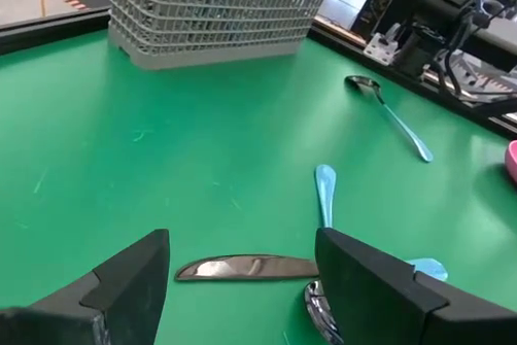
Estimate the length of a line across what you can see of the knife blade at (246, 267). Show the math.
Actual size ≈ 1.8 cm
Opposite edges: (246, 254), (246, 279)
Apparent size = 279 - 254 = 25 px
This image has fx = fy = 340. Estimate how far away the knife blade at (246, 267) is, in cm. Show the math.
Distance = focal length · actual size / apparent size = 340 · 1.8 / 25 = 24.5 cm
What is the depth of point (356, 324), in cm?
8.1
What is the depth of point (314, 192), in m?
0.308
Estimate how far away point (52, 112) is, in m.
0.281
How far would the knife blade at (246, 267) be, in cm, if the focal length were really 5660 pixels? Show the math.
Distance = focal length · actual size / apparent size = 5660 · 1.8 / 25 = 407.5 cm
